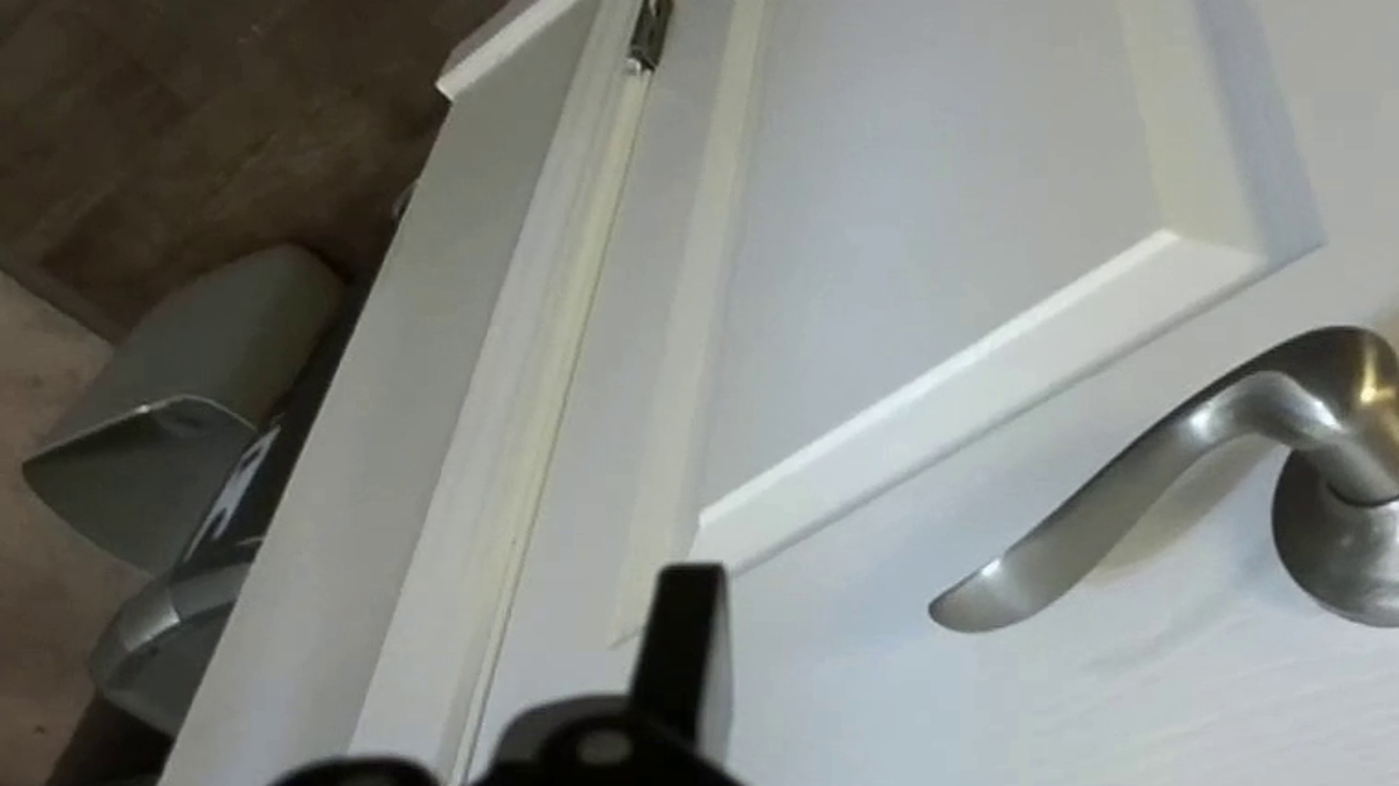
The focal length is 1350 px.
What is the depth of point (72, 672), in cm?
203.3
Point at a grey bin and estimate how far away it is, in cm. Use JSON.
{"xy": [148, 440], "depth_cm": 125.8}
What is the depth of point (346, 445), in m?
0.865
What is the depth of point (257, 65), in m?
1.291
